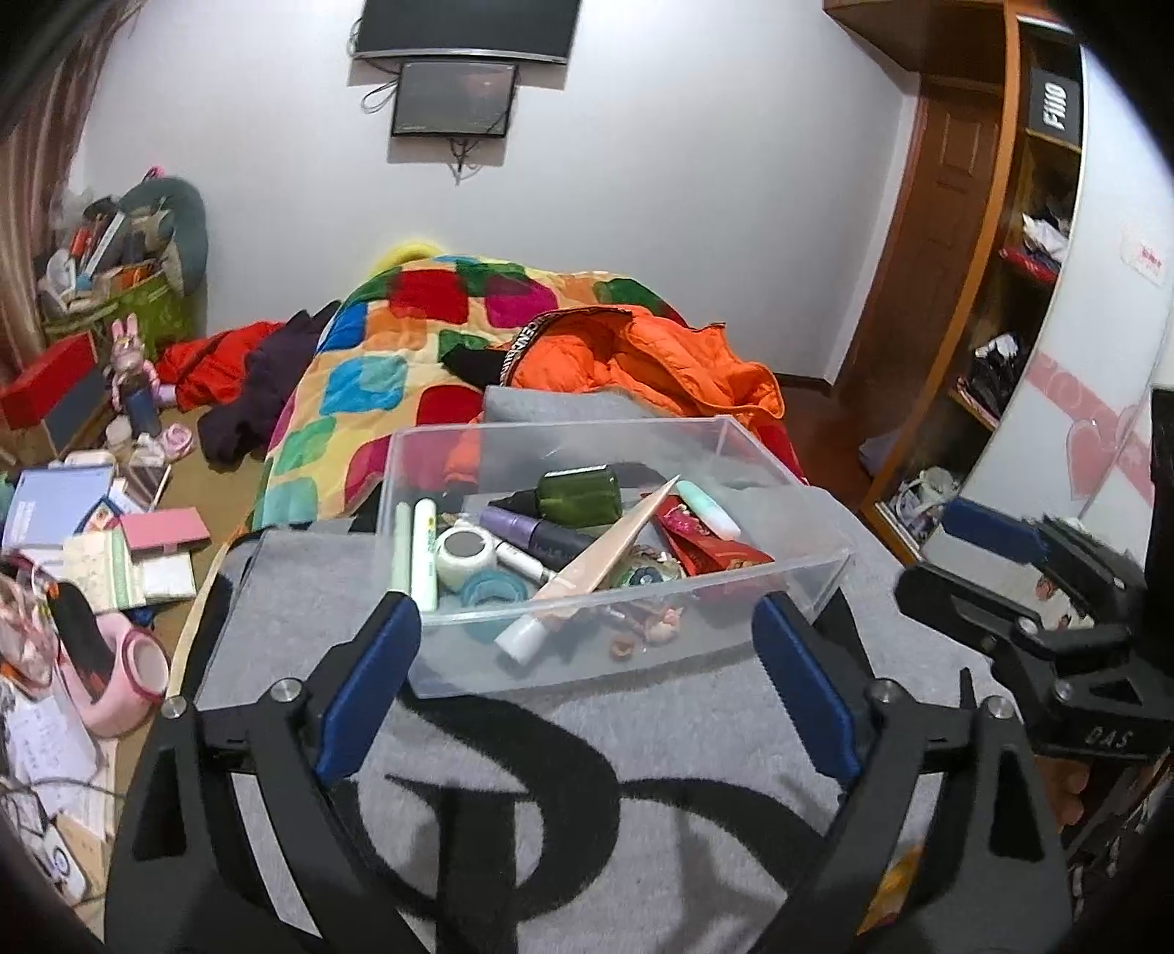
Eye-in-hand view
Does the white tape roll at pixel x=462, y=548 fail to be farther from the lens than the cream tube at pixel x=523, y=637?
no

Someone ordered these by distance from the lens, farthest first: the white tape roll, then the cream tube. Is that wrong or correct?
correct

